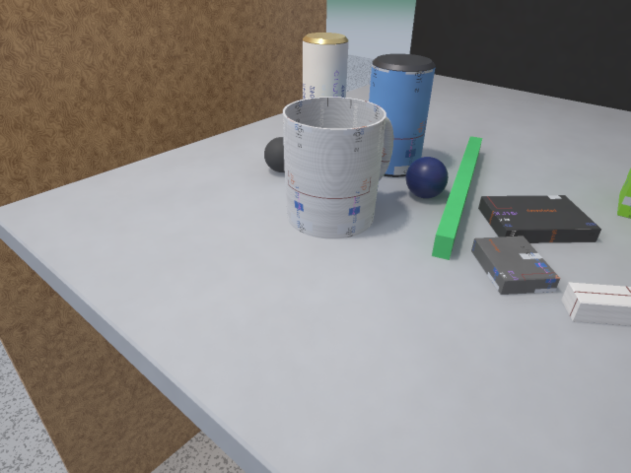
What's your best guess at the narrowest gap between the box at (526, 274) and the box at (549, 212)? 0.9 cm
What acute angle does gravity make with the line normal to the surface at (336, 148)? 90 degrees
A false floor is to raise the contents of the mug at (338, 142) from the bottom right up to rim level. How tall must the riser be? 10.0 cm
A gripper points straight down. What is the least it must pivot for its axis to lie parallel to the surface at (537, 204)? 90 degrees
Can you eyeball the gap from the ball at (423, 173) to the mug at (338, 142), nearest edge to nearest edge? 2.3 cm
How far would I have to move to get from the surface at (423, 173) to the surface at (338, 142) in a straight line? 12.9 cm
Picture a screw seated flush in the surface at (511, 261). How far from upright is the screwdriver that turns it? 0 degrees
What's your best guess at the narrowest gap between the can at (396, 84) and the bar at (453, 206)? 4.5 cm
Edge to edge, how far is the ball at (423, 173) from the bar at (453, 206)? 0.6 cm
